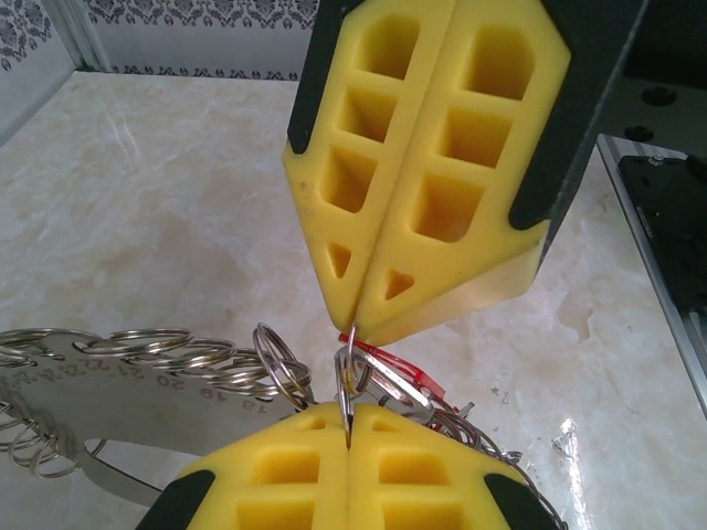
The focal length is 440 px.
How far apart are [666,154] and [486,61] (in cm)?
54.4

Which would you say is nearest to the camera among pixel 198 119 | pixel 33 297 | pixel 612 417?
pixel 612 417

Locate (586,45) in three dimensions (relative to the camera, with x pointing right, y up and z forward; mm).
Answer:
(34, 31, 60)

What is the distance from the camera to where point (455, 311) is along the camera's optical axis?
0.086 meters

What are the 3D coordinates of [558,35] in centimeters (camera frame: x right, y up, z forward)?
(3.1, 3.4, 6.2)

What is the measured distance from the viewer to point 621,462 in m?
0.285

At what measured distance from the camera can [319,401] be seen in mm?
316

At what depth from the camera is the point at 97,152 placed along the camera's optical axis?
50.8cm

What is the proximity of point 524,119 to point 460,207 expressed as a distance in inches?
0.67

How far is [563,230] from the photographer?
1.369 ft

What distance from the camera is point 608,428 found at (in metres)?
0.299

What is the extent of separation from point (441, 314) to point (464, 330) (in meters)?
0.281

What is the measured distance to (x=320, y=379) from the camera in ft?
1.072

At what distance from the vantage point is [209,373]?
0.106 m

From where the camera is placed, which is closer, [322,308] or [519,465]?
[519,465]

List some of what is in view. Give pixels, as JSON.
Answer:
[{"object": "red tag", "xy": [424, 381]}]

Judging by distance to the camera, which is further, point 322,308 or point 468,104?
point 322,308
